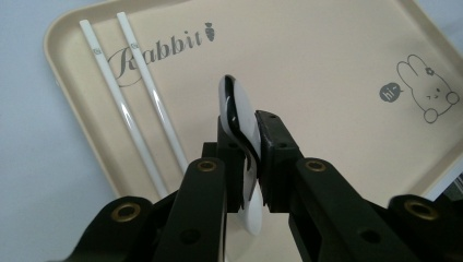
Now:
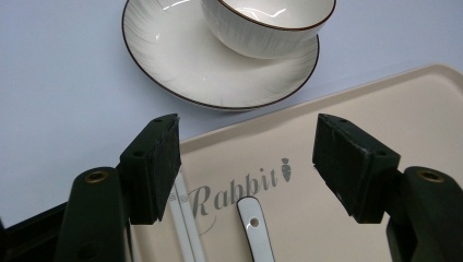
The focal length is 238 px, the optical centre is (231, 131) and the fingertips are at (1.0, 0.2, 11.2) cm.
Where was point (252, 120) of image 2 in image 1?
out of view
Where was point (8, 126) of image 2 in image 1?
out of view
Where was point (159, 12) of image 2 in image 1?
out of view
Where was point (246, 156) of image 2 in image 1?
[170, 21]
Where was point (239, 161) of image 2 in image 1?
[163, 26]
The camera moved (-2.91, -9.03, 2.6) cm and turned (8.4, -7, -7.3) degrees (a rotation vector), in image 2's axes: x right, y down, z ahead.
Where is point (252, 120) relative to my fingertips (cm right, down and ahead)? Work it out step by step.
Same point in image 1: out of view, so can't triangulate
Depth ≈ 20.0 cm
Right of the camera = (x - centre x) × depth / focal length = (252 - 231) × 20.0 / 238 = 1.8 cm
Down from the camera = (y - centre y) × depth / focal length = (120 - 131) × 20.0 / 238 = -0.9 cm
Offset = (right, down, depth) - fingertips = (1.8, -0.9, 20.0) - (1.0, 0.2, 11.2) = (0.8, -1.1, 8.8) cm
Would the fingertips close on that exact spot? no
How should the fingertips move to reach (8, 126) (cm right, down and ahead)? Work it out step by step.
Same point in image 1: out of view, so can't triangulate
Depth ≈ 17.9 cm
Right of the camera ≈ -17.0 cm
Down from the camera ≈ -0.4 cm
Offset = (right, down, depth) - fingertips = (-17.0, -0.4, 17.9) - (1.0, 0.2, 11.2) = (-18.0, -0.6, 6.7) cm
Would the fingertips close on that exact spot? no
